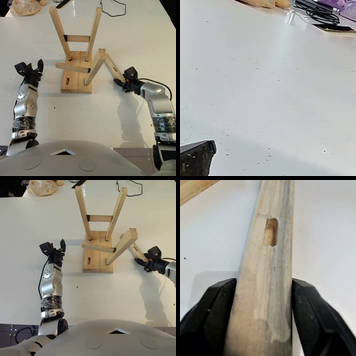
[request] Find the difference in distance from the camera, point (227, 70) versus point (243, 148). Report lengths in meters. Number only.
[reply] 0.086
[request] In this photo, does point (335, 117) lie less than 0.4 meters from the point the shot was taken from?
[reply] yes
[request] Tell me how far it is between point (265, 124) and point (248, 120). Report lengths in meters. Number only.
[reply] 0.013
[request] is point (275, 112) nearer to camera compared to point (326, 167)
[reply] no
[request] Need depth of point (248, 120) from the camera. Report lengths in meters. Number only.
[reply] 0.172
[request] Next, the distance between point (335, 117) and point (243, 148). Report lengths in meters. Number only.
[reply] 0.110
[request] Distance of point (265, 124) from the lens, in meters? Number only.
[reply] 0.175
[request] Estimate, in the real 3D scene, the distance from point (227, 70) to point (326, 167). Report lengths in meters. Number only.
[reply] 0.133
